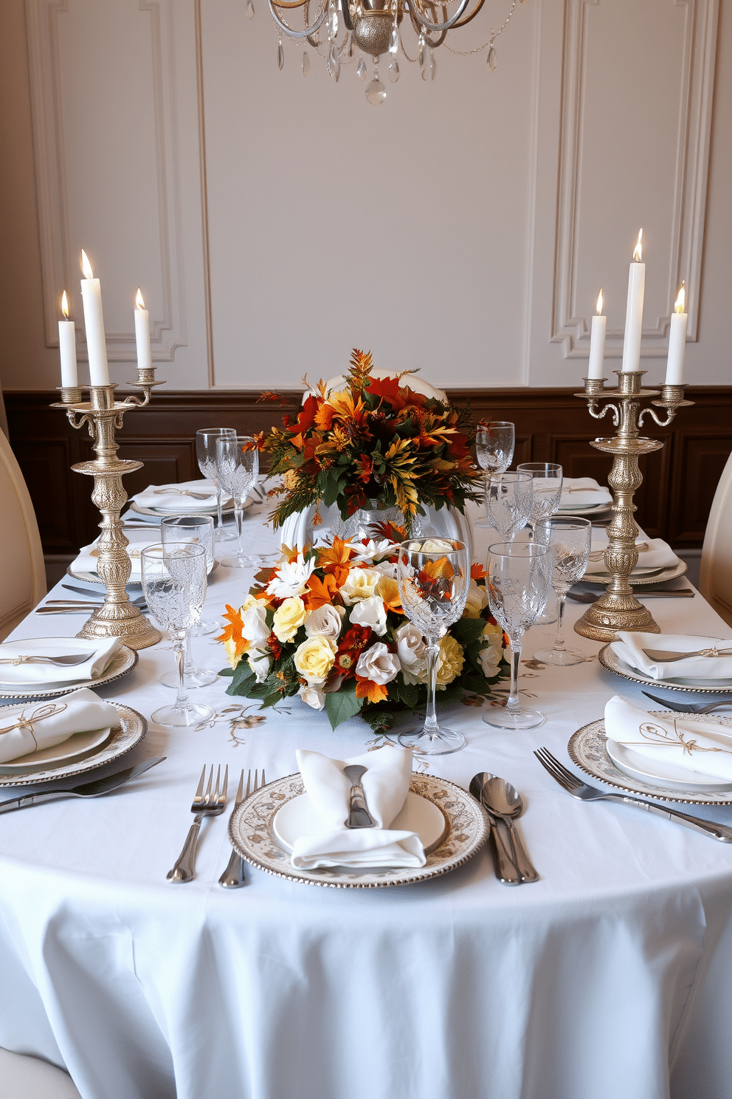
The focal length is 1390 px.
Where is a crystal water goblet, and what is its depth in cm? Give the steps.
Position in the image: (434, 619)
Opposite edges: (432, 753), (434, 538)
Size in pixels = √((434 − 432)² + (753 − 538)²) = 215 px
Real size ≈ 26.4 cm
Distance = focal length × real size / size in pixels = 1390 × 26.4 / 215 = 170.7 cm
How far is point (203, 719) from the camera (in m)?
1.88
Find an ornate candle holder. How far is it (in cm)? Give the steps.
Position in the image: (110, 506)
Opposite edges: (101, 387), (125, 644)
Size in pixels = √((125 − 101)² + (644 − 387)²) = 258 px
Real size ≈ 41.4 cm
Distance = focal length × real size / size in pixels = 1390 × 41.4 / 258 = 223.0 cm
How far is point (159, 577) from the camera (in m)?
1.81
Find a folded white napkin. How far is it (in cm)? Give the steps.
Position in the image: (337, 810)
Opposite edges: (353, 866), (367, 752)
Size in pixels = √((367 − 353)² + (866 − 752)²) = 115 px
Real size ≈ 12.5 cm
Distance = focal length × real size / size in pixels = 1390 × 12.5 / 115 = 151.1 cm
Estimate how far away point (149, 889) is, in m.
1.46
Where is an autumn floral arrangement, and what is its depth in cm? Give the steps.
Position in the image: (353, 635)
Opposite edges: (229, 622), (502, 653)
Size in pixels = √((502 − 229)² + (653 − 622)²) = 275 px
Real size ≈ 36.3 cm
Distance = focal length × real size / size in pixels = 1390 × 36.3 / 275 = 183.5 cm
